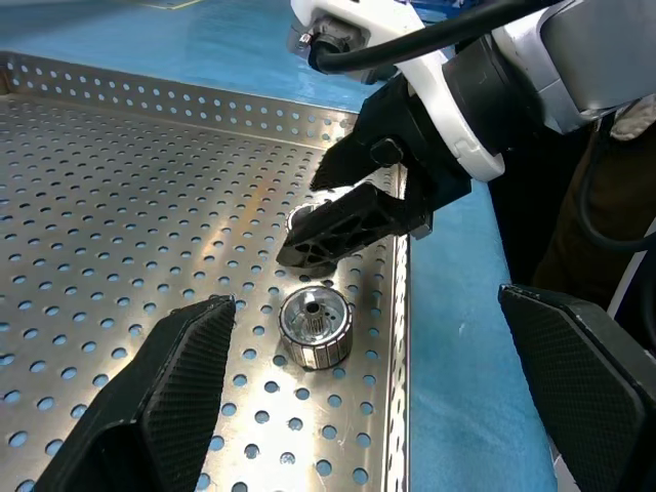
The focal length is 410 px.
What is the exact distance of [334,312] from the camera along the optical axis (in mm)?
198

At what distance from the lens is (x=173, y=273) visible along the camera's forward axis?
0.764 feet

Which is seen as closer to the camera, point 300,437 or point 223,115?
point 300,437

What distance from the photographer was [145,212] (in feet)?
0.887

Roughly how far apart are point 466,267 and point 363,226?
115 millimetres

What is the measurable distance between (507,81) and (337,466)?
0.536 ft

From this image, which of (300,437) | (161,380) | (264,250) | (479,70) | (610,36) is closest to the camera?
(161,380)

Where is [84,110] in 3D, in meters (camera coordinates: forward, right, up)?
(0.371, -0.229, 0.132)

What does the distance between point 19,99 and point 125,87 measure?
0.102m

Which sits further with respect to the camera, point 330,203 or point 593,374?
point 330,203

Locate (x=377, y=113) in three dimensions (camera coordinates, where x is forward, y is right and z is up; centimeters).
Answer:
(16.7, 2.0, 5.7)

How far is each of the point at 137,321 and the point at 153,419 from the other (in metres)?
0.160

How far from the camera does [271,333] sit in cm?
20.9

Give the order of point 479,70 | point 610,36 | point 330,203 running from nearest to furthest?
point 610,36 < point 479,70 < point 330,203

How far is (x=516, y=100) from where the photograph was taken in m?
0.145

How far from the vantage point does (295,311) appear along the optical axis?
0.199 meters

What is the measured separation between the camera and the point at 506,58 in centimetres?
14.3

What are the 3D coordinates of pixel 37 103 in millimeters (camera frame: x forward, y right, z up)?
(369, -273, 139)

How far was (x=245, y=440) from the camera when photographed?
0.168 metres

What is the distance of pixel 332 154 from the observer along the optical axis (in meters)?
0.201

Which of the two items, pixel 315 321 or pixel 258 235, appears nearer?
pixel 315 321

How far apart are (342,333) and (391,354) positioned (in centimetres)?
3.6

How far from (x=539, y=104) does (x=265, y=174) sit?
0.725ft
